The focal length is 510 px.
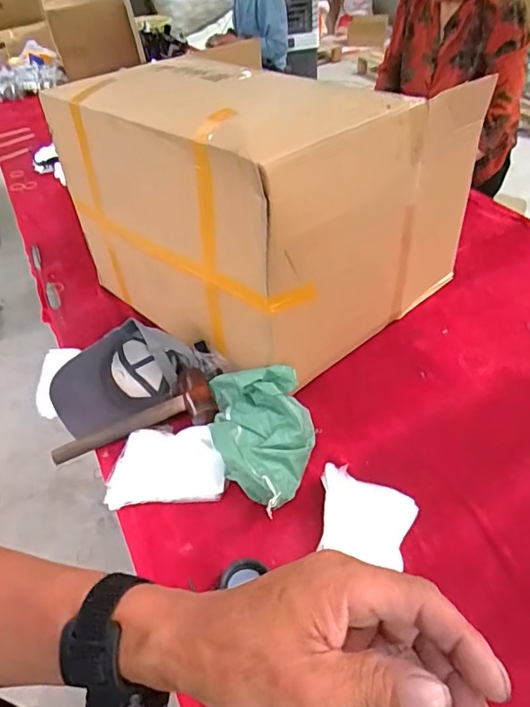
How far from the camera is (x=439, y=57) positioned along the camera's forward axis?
154.8 cm

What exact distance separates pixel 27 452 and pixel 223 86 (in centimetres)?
138.2

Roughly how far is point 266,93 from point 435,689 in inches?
36.81

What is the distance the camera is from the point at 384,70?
1699 mm

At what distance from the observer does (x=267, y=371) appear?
80.8 centimetres

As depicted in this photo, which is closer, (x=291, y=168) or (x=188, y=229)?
(x=291, y=168)

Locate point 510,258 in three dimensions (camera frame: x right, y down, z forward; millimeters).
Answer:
(615, -237, 1278)

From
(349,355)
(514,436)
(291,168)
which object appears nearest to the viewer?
(291,168)

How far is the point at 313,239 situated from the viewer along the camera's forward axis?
730mm

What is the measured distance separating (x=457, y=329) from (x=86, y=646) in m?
0.95

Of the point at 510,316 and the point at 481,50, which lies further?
the point at 481,50

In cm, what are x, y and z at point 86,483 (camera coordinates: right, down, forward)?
(-57.5, 41.9, 163.9)

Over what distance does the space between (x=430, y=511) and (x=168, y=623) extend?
23.80 inches

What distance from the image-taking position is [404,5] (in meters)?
1.50

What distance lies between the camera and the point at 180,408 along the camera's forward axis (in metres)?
0.86

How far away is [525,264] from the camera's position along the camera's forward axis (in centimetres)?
124.7

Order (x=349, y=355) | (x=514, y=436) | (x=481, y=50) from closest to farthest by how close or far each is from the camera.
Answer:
(x=514, y=436), (x=349, y=355), (x=481, y=50)

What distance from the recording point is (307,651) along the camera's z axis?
0.731ft

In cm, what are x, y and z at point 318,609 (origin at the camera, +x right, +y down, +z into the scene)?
(2.4, 11.5, 22.9)

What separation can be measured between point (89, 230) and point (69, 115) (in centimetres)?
26.4

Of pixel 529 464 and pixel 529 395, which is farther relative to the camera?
pixel 529 395

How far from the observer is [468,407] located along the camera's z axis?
90.0 centimetres

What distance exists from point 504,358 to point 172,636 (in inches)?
35.36
